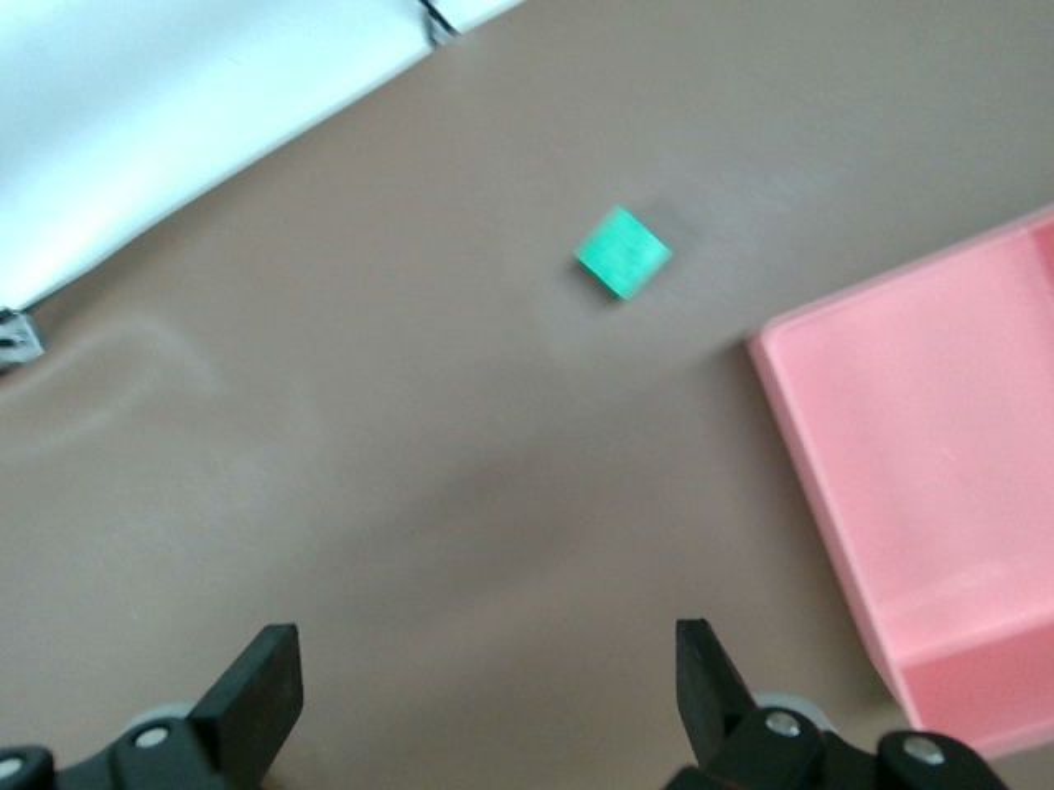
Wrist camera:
Moving the bin seen at column 941, row 479 over to the green cube seen at column 621, row 252 requires a horizontal shift in the frame to the left.
Considering only the image's vertical axis, the way the bin seen at column 941, row 479 lies from the green cube seen at column 621, row 252 is down.
